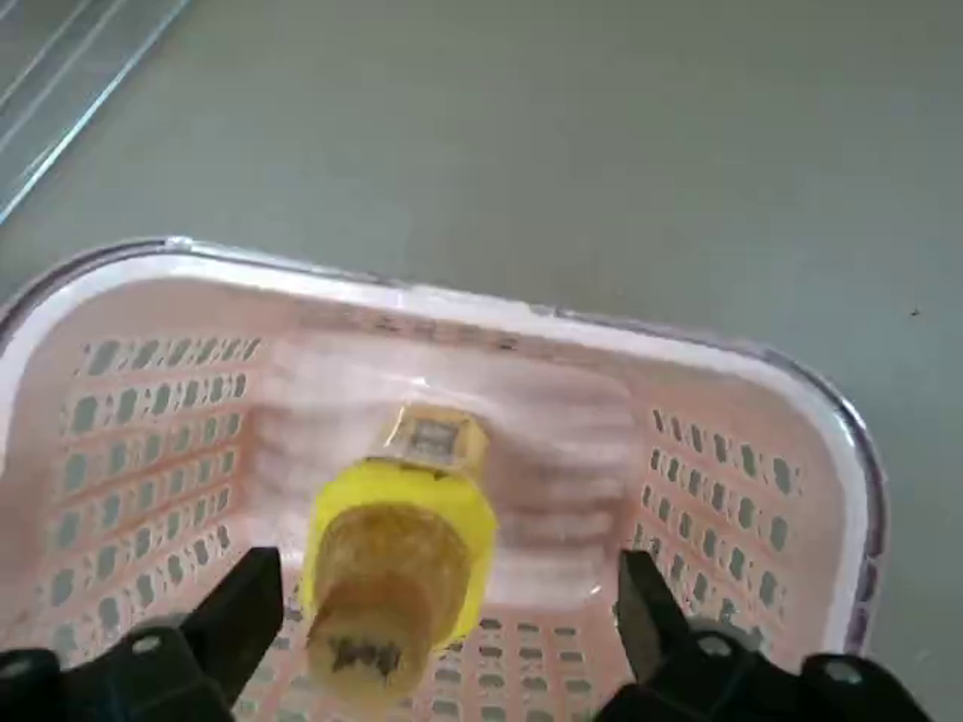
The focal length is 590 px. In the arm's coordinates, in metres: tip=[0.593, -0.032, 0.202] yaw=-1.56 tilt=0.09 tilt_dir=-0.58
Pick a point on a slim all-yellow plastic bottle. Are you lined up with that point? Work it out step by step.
Slim all-yellow plastic bottle: pixel (394, 569)
Where the gripper would land: (454, 534)
Error right in the image ~ -0.015 m
Error up in the image ~ -0.002 m
Image right, in the arm's axes = (cos(yaw), sin(yaw)) = (cos(-1.56), sin(-1.56)) = (0.011, -1.000)
Image up, in the arm's axes = (-sin(yaw), cos(yaw)) = (1.000, 0.011)
Move = error right * image right + error up * image up = -0.015 * (0.011, -1.000) + (-0.002) * (1.000, 0.011) = (-0.002, 0.015) m
Target = tip + move = (0.593, -0.032) + (-0.002, 0.015) = (0.591, -0.017) m
Distance to move = sqrt((-0.002)**2 + 0.015**2) = 0.015 m
Lined up (within 0.02 m)? 0.015 < 0.02, so yes
